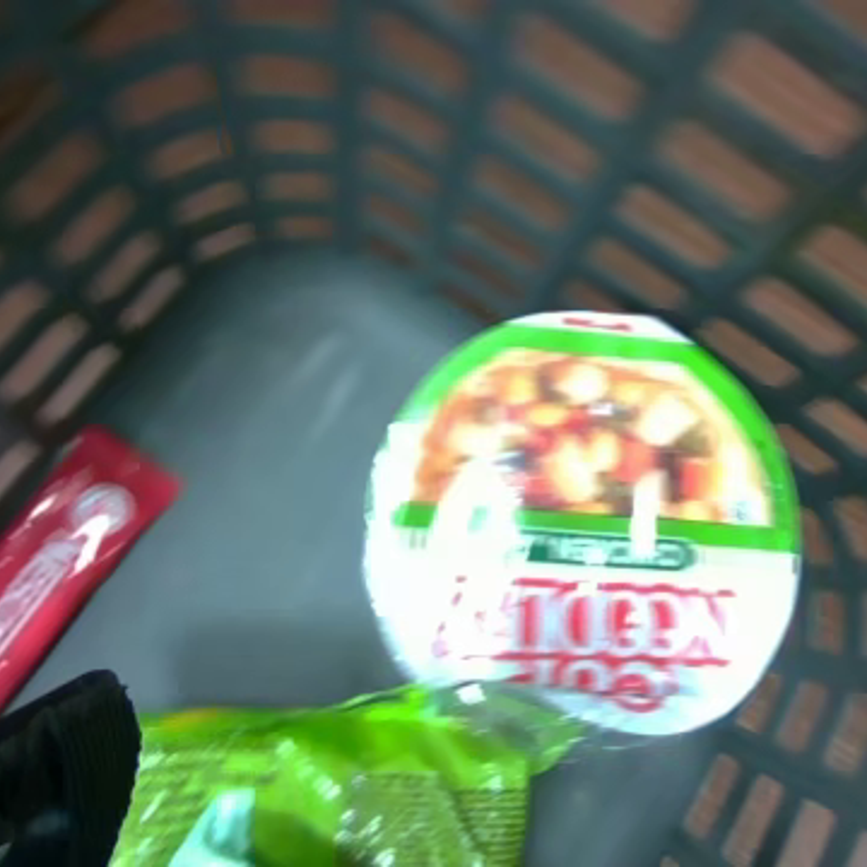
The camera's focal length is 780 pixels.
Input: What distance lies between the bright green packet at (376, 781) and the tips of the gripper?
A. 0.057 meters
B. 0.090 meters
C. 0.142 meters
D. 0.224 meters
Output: C.
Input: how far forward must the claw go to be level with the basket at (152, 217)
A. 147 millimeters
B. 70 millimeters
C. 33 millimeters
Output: A.
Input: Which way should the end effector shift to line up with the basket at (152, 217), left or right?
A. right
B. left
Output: B.
